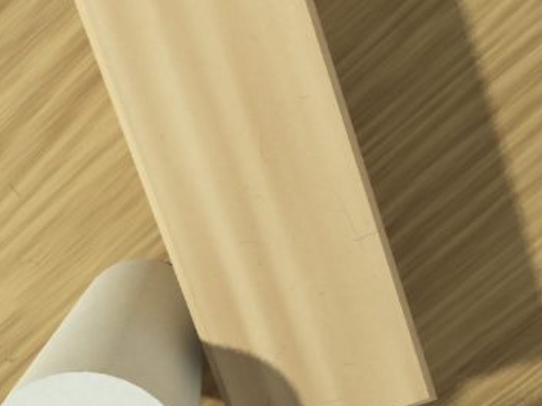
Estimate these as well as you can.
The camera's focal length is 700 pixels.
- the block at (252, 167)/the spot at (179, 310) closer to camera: block at (252, 167)
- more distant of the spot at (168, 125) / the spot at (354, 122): spot at (354, 122)
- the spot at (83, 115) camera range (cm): 14.0
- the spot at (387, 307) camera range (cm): 10.3
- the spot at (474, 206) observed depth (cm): 14.9
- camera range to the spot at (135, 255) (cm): 14.5
